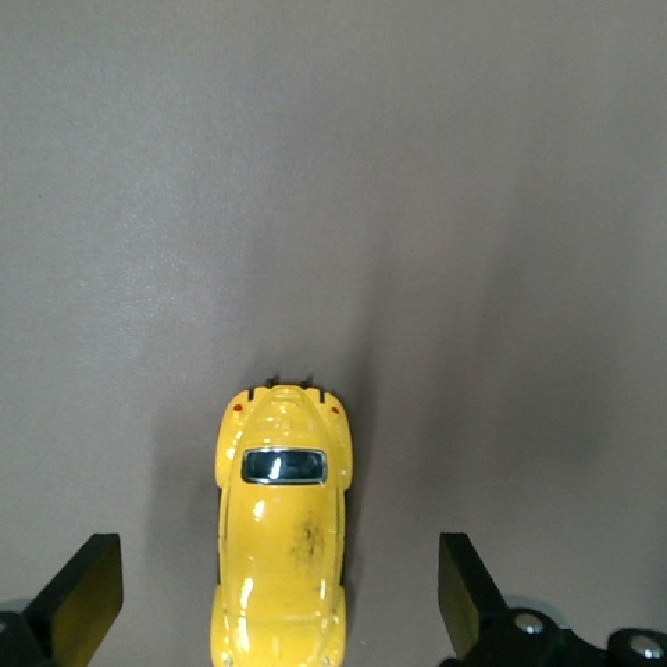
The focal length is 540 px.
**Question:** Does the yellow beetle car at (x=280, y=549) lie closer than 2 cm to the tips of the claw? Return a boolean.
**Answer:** True

